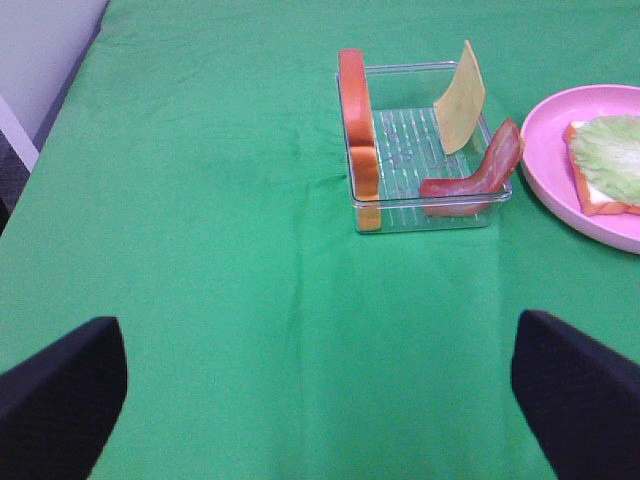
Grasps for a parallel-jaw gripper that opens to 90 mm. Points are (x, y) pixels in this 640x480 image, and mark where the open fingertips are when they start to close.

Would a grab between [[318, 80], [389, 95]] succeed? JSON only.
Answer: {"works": true}

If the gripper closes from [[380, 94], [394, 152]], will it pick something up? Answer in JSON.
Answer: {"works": false, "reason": "slips"}

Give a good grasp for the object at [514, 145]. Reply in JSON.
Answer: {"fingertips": [[414, 175], [427, 233]]}

